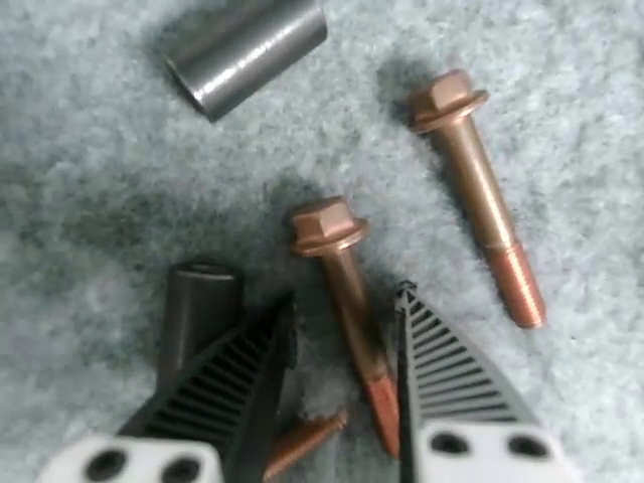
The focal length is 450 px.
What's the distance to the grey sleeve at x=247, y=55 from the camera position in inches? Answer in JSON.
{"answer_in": 3.8}

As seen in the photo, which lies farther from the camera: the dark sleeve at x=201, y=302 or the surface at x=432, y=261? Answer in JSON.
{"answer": "surface at x=432, y=261"}

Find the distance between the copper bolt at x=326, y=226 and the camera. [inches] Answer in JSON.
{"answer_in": 4.2}

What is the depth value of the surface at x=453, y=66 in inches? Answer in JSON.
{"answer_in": 4.8}

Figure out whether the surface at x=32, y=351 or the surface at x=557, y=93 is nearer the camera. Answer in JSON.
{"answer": "surface at x=32, y=351"}

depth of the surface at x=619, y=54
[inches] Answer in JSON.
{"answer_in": 5.2}

